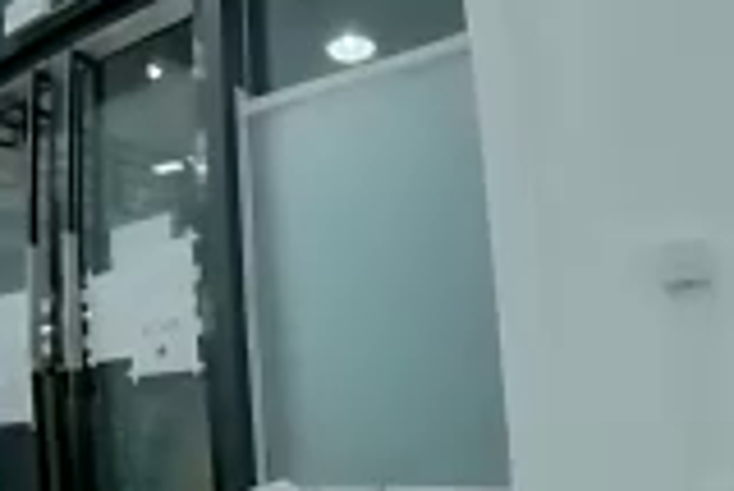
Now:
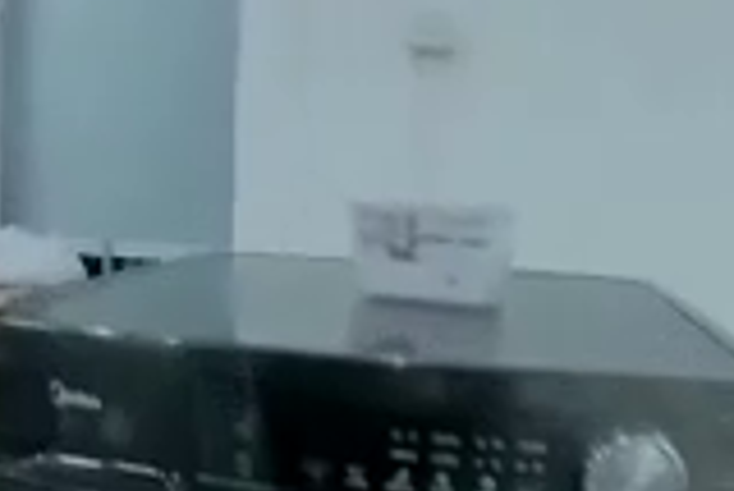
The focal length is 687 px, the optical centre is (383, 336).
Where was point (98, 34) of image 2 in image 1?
[347, 293]
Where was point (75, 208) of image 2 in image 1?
[344, 458]
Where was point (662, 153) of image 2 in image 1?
out of view
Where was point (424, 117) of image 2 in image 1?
[691, 347]
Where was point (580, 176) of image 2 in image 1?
out of view
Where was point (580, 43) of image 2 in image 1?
out of view
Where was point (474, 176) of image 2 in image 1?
out of view
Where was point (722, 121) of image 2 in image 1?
out of view
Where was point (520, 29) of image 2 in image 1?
out of view
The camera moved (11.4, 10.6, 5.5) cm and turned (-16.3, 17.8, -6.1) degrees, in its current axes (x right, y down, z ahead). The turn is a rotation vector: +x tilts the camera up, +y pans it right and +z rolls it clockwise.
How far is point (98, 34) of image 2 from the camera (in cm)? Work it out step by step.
Same point in image 1: (347, 293)
Lens distortion: too large to triangulate
Estimated depth ≈ 168.8 cm
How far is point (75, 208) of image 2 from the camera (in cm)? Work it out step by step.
Same point in image 1: (344, 458)
Lens distortion: too large to triangulate
Estimated depth ≈ 181.2 cm
